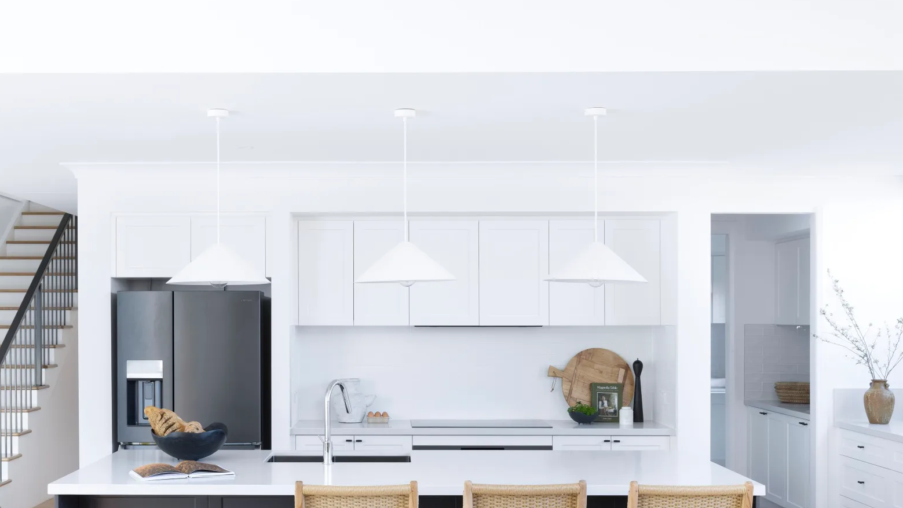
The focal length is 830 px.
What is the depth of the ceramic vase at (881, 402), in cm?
511.7
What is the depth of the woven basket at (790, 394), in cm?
632.8
